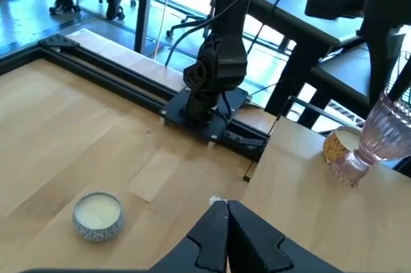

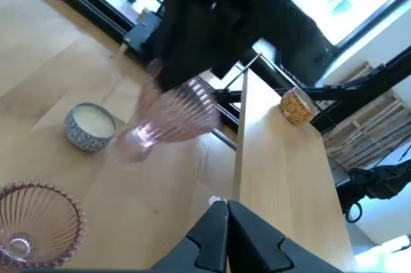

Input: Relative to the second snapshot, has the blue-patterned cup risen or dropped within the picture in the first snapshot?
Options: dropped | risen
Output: dropped
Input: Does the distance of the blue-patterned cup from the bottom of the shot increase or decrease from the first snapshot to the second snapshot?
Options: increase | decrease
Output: increase
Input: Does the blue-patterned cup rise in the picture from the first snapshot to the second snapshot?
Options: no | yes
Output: yes
